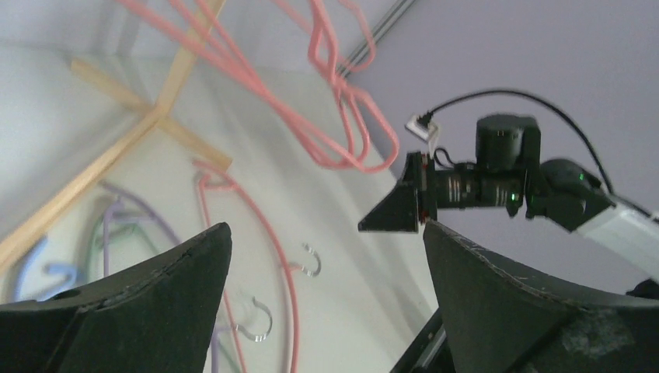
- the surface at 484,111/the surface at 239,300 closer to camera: the surface at 239,300
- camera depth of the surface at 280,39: 763 millimeters
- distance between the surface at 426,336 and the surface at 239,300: 426 millimeters
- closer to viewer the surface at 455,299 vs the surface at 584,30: the surface at 455,299
